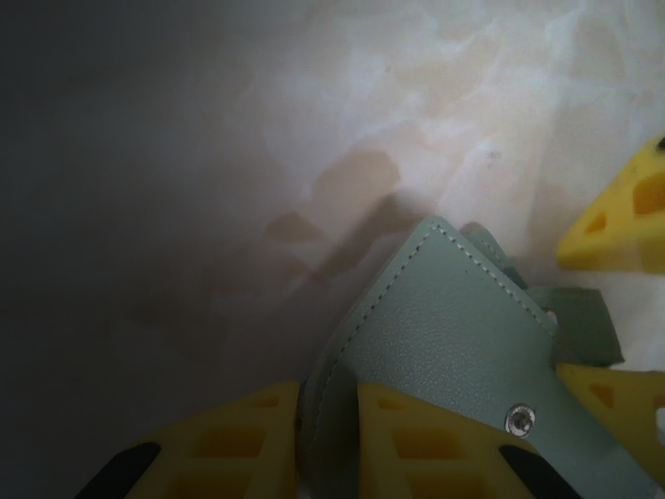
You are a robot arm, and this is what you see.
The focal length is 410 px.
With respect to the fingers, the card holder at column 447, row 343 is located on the right.
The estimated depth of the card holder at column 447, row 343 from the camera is ten centimetres.
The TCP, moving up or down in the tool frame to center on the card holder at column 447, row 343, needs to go one centimetre up.
